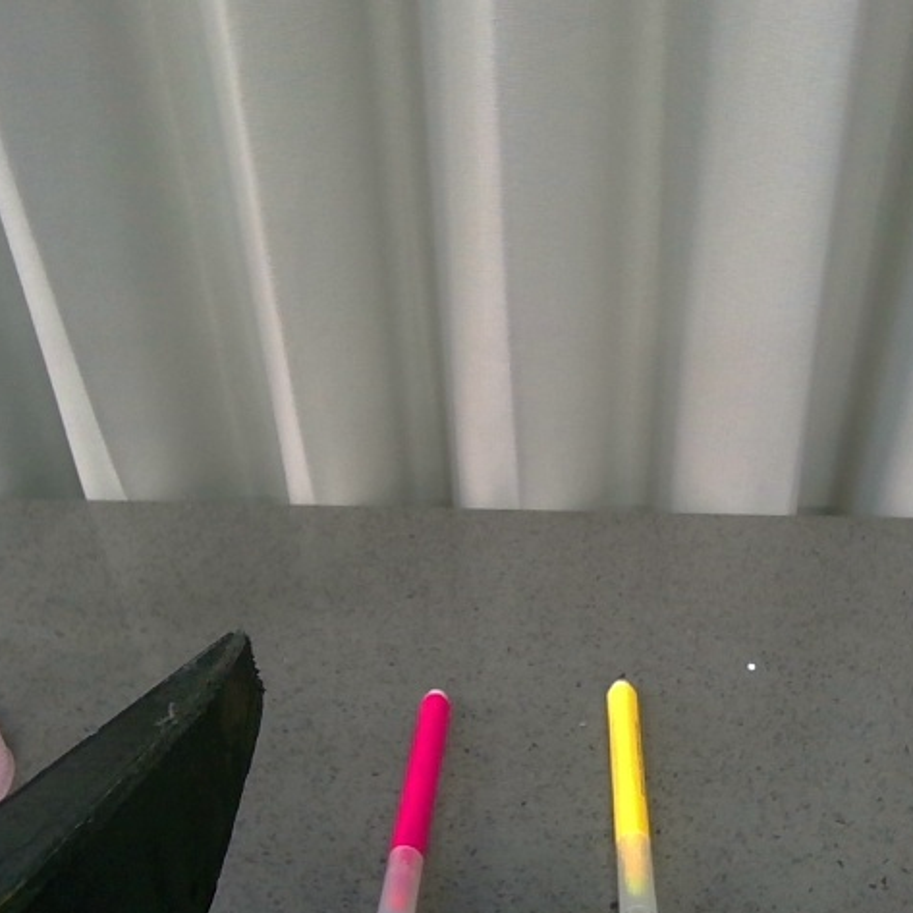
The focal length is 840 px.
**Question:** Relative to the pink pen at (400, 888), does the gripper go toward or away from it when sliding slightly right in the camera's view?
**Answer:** away from

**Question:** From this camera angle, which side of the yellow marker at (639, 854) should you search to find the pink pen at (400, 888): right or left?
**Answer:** left

